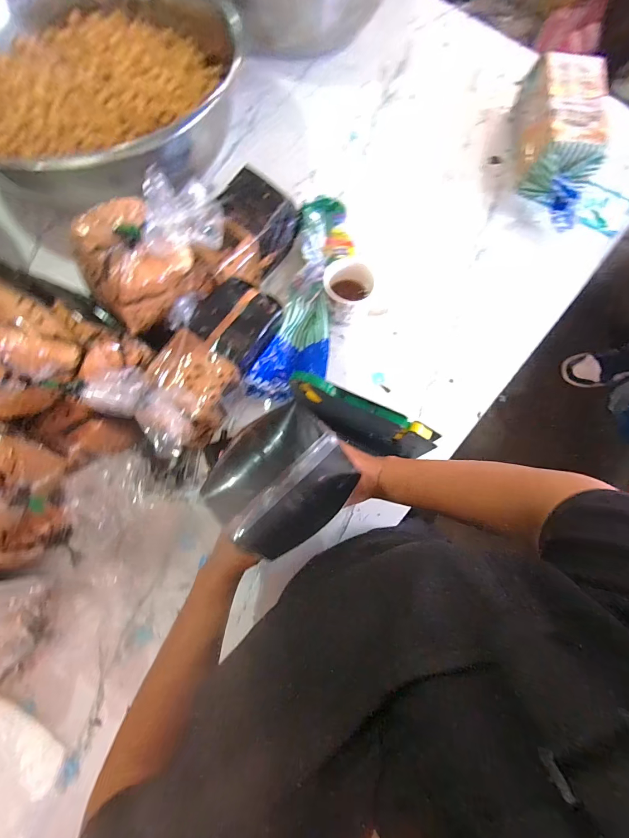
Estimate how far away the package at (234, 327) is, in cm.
56.2
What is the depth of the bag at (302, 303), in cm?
63.6
